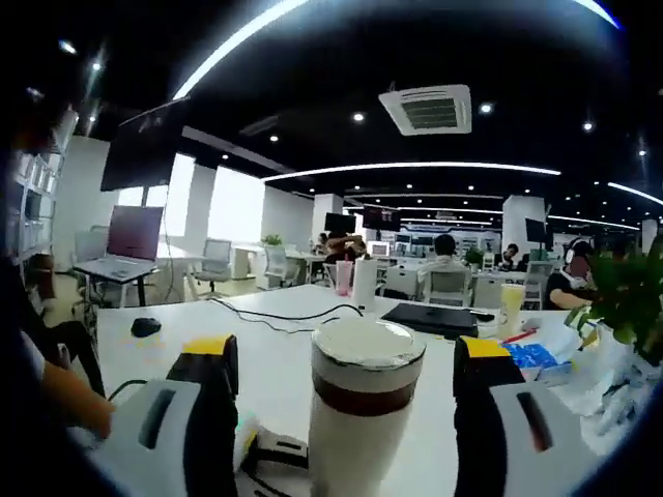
please estimate depth for the spot at pixel x=231, y=146
Answer in metres.
Roughly 3.58 m.
Determine whether the spot at pixel x=270, y=176 or the spot at pixel x=438, y=242 is closer to the camera.
The nearer one is the spot at pixel x=438, y=242.
What's the distance to the spot at pixel x=278, y=162 from the camera position? Answer in metres.
The spot at pixel x=278, y=162 sits about 4.62 m away.
